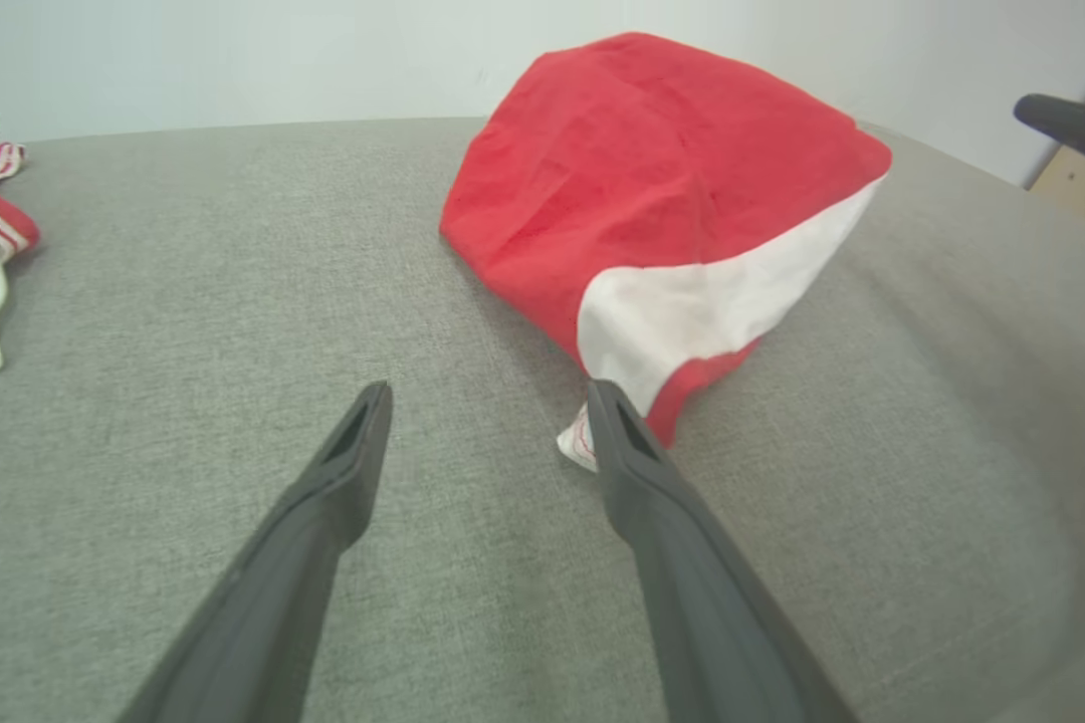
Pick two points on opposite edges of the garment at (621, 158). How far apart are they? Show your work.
True size ≈ 16.7 cm
Edges: (524, 72), (790, 308)
Size in the image = √((790 − 524)² + (308 − 72)²) = 356 px
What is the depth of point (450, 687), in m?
0.12
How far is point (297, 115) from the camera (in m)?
0.54
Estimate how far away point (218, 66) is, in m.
0.49
